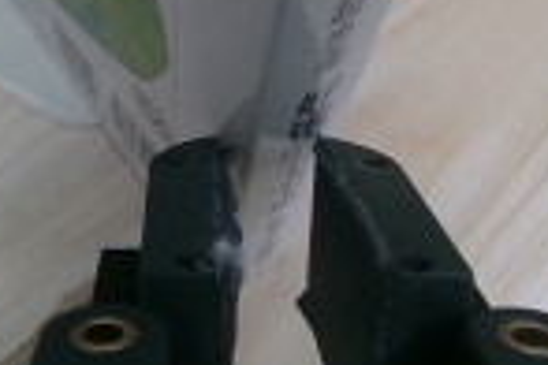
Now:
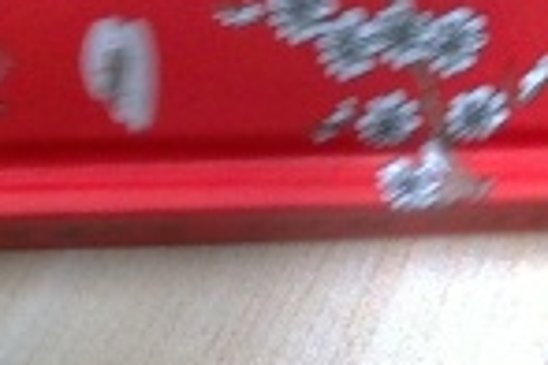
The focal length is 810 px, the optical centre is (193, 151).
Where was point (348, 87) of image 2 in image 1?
out of view
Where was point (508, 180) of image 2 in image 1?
out of view
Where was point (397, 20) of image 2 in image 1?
out of view
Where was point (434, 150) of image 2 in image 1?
out of view
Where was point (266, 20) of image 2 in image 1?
out of view
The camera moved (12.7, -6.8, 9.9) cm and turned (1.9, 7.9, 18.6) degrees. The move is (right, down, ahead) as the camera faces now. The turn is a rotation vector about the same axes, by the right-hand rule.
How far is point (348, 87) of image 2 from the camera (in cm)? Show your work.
Same point in image 1: out of view, so can't triangulate
Depth ≈ 8.4 cm
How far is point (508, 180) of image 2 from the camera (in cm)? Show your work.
Same point in image 1: out of view, so can't triangulate
Depth ≈ 8.6 cm
